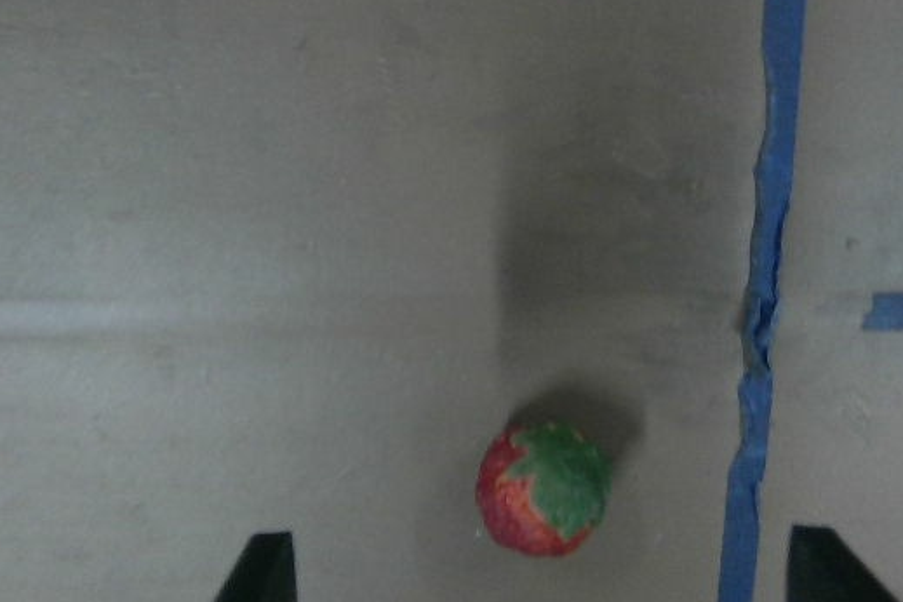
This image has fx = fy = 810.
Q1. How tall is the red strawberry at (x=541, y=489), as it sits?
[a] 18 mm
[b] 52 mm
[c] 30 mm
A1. [c] 30 mm

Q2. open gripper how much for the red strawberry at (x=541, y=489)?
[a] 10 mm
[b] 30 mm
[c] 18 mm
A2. [b] 30 mm

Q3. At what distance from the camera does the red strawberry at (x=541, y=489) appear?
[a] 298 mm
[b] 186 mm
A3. [b] 186 mm

